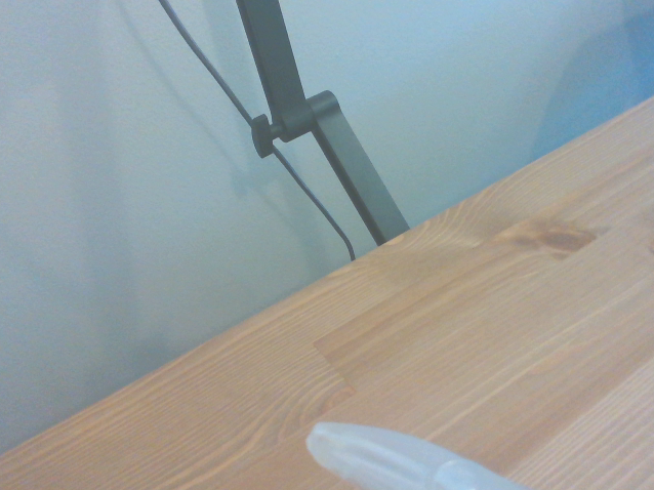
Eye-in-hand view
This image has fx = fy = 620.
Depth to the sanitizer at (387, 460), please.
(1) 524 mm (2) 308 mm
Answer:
(2)
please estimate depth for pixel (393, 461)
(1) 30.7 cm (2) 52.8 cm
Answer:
(1)
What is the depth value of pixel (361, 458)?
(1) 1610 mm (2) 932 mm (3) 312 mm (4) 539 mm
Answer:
(3)
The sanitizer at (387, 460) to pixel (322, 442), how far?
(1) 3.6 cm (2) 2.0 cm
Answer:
(1)
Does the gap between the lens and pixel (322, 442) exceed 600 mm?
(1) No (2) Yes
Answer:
(1)
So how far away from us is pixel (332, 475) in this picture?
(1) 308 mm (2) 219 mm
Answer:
(1)
